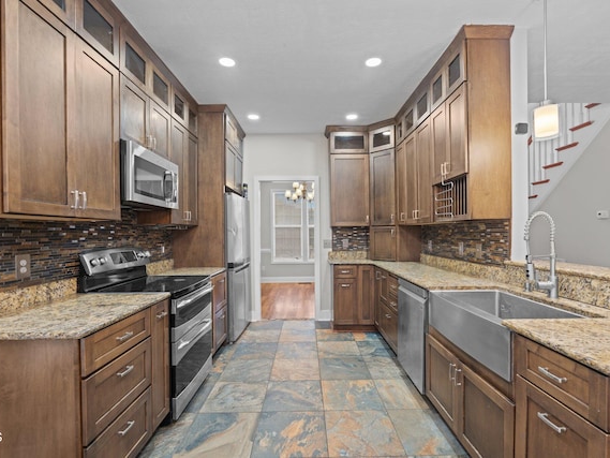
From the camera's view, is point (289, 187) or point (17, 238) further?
point (289, 187)

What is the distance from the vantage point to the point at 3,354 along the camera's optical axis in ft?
4.14

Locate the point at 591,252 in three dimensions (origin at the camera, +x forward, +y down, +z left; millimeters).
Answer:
(3501, 267, -3235)

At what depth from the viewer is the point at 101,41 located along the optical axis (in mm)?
1853

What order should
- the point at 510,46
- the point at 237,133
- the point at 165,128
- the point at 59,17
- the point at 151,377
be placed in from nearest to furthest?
1. the point at 59,17
2. the point at 151,377
3. the point at 510,46
4. the point at 165,128
5. the point at 237,133

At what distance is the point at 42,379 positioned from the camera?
126cm

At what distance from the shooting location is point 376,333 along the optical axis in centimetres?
385

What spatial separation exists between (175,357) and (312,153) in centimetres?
325

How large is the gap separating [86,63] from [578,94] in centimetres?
436

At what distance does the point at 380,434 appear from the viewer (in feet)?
6.31

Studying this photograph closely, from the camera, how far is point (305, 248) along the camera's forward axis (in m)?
7.44

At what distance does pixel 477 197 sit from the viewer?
2.22m

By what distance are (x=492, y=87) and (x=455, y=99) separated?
25 cm

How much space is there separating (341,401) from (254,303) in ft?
7.91

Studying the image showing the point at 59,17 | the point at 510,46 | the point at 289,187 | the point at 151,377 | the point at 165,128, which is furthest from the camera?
the point at 289,187

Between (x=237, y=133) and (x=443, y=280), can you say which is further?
(x=237, y=133)

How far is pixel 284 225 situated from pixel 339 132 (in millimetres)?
3606

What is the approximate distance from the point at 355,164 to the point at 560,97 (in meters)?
2.30

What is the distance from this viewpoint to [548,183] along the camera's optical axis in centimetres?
365

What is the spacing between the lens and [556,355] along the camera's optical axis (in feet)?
3.49

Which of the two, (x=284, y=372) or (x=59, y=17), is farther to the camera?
(x=284, y=372)

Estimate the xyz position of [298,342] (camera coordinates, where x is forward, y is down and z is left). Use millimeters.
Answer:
(3536, 1278, 70)

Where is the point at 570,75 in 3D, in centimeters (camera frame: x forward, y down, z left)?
(282, -139, -242)
